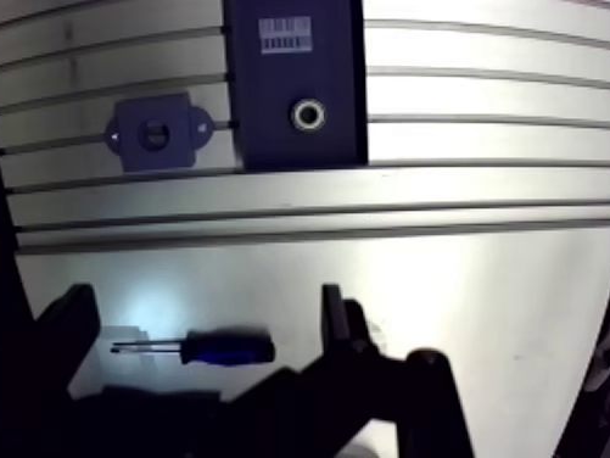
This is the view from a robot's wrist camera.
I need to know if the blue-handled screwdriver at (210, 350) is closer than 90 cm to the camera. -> Yes.
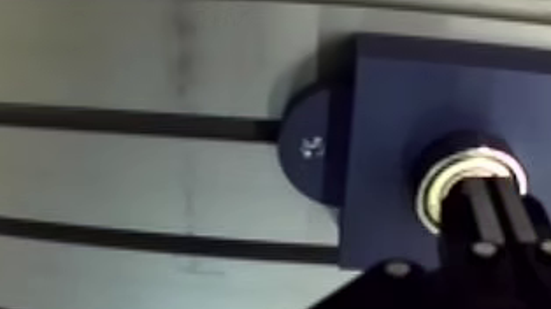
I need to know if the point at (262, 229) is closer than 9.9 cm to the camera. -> No.
